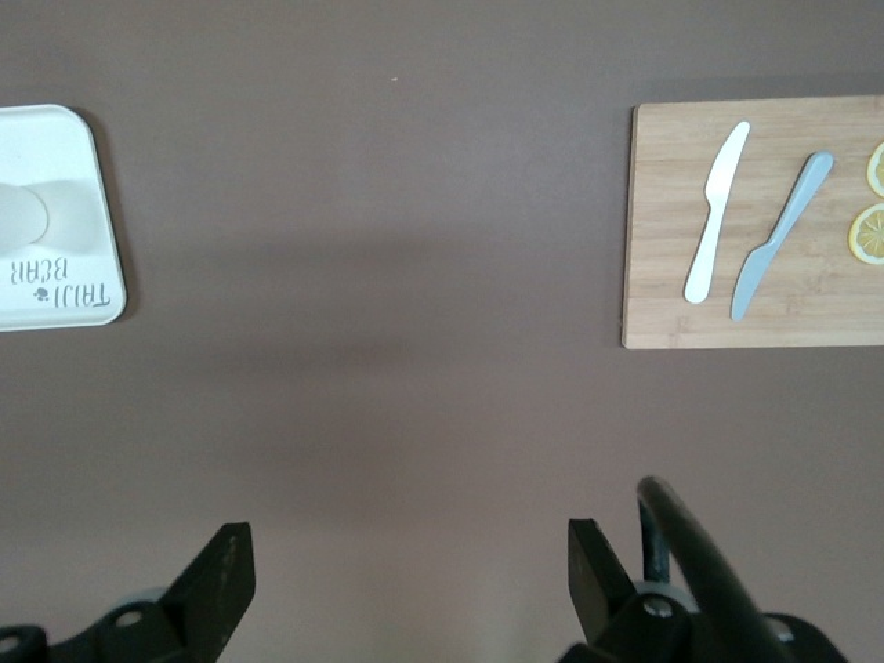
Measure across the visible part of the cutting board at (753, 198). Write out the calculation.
True size ≈ 23.6 cm
Endpoints: (753, 101), (753, 346)
Size in the image = 346 − 101 = 245 px
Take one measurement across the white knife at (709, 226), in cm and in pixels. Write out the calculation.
True size ≈ 16.7 cm
Endpoints: (691, 301), (735, 127)
Size in the image = √((735 − 691)² + (301 − 127)²) = 179 px
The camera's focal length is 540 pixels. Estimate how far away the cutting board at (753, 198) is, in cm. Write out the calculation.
Depth = focal length × true size ÷ size in the image = 540 × 23.6 ÷ 245 = 52.0 cm
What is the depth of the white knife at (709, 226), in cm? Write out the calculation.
Depth = focal length × true size ÷ size in the image = 540 × 16.7 ÷ 179 = 50.4 cm
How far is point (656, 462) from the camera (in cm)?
59.5
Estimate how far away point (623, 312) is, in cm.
55.0
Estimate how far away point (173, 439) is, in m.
0.609
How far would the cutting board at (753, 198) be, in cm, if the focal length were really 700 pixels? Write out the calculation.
Depth = focal length × true size ÷ size in the image = 700 × 23.6 ÷ 245 = 67.4 cm
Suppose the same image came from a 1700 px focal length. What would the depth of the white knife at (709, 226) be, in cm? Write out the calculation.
Depth = focal length × true size ÷ size in the image = 1700 × 16.7 ÷ 179 = 158.6 cm
